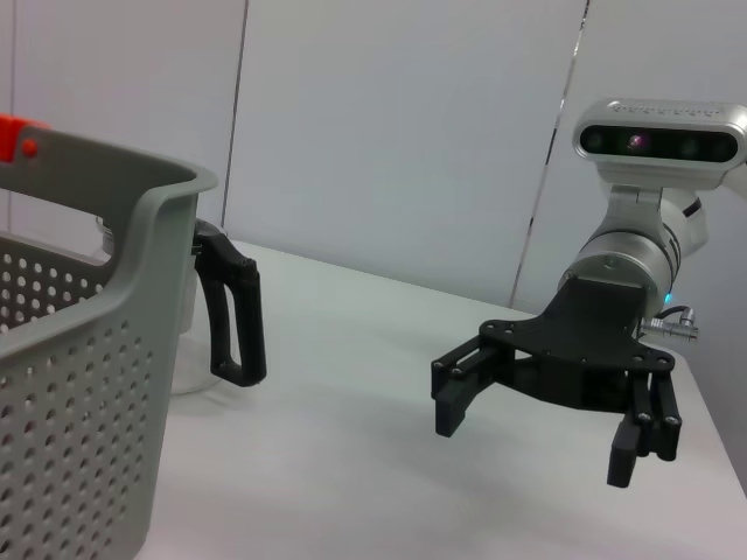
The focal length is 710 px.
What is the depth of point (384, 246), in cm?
90.6
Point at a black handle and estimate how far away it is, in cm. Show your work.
Position in the image: (222, 267)
Endpoints: (221, 232), (244, 386)
Size in pixels = sqrt((244 - 221)**2 + (386 - 232)**2) = 156 px
Physical size ~ 11.1 cm
Depth = focal length * physical size / size in pixels = 710 * 11.1 / 156 = 50.5 cm
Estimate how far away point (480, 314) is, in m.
0.82
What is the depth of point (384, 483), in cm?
45.4
